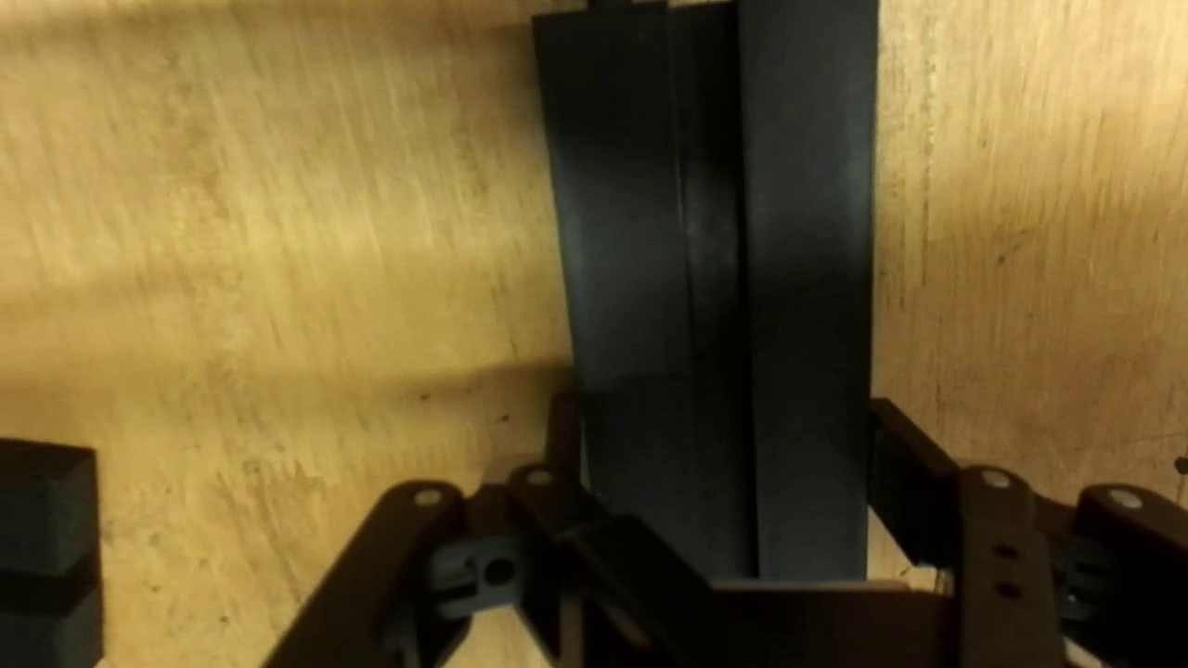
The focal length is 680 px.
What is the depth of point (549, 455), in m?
0.133
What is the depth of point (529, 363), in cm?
16.5
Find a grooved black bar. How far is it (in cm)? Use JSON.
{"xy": [806, 38], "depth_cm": 12.7}
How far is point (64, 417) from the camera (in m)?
0.161
